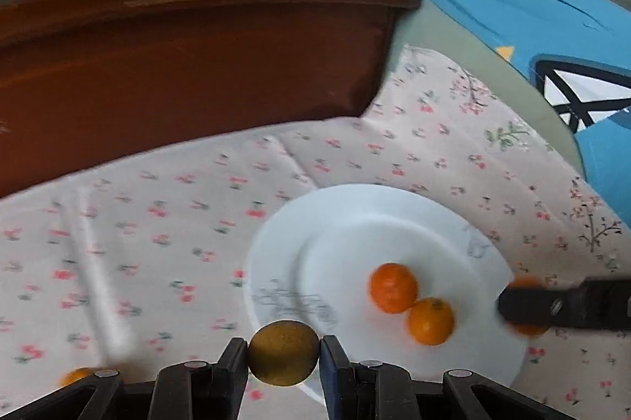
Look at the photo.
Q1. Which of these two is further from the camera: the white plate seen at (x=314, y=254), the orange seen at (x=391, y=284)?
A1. The white plate

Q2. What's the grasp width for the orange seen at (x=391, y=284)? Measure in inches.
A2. Approximately 1.2 in

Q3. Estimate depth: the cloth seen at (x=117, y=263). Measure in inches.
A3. Approximately 10.6 in

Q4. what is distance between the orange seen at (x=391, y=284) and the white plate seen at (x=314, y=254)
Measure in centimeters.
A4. Approximately 6.3 cm

